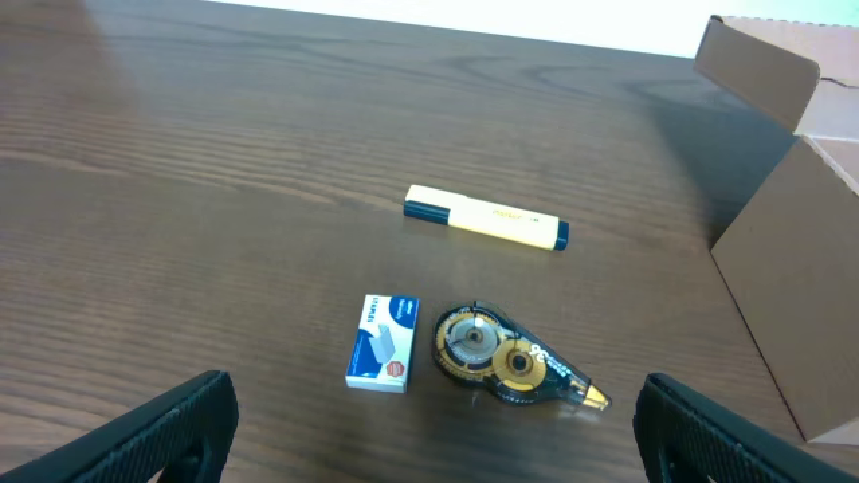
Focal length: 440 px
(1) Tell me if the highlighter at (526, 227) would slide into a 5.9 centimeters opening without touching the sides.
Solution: yes
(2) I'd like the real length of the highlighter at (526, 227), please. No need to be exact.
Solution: 12 centimeters
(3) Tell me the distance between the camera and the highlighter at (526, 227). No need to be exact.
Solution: 30 centimeters
